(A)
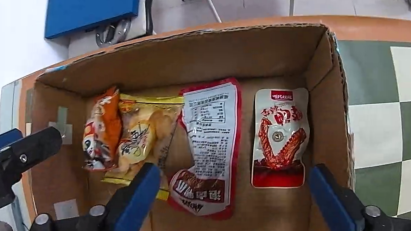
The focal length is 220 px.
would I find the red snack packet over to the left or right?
right
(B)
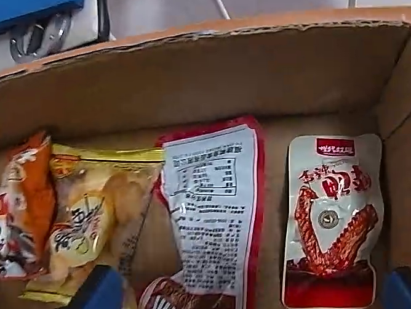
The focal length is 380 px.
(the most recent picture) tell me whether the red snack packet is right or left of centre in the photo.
right
